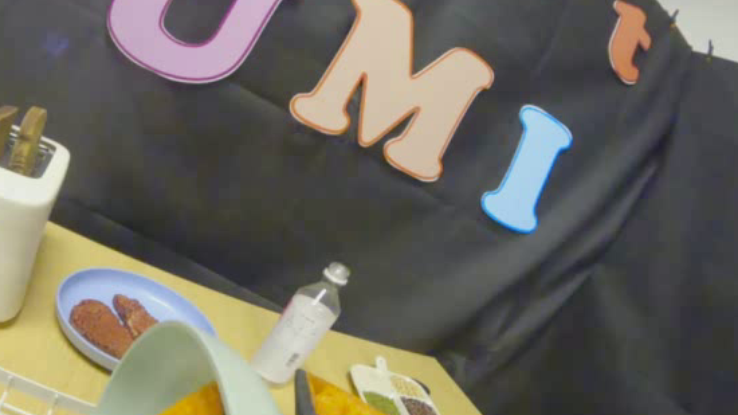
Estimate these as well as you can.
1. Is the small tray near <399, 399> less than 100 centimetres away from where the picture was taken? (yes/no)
yes
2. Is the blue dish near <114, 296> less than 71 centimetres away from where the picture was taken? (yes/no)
yes
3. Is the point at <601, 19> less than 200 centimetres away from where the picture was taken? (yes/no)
yes
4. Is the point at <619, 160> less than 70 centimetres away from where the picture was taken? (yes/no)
no
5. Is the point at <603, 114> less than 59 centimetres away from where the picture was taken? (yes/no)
no
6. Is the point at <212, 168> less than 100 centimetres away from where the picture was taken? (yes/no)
yes
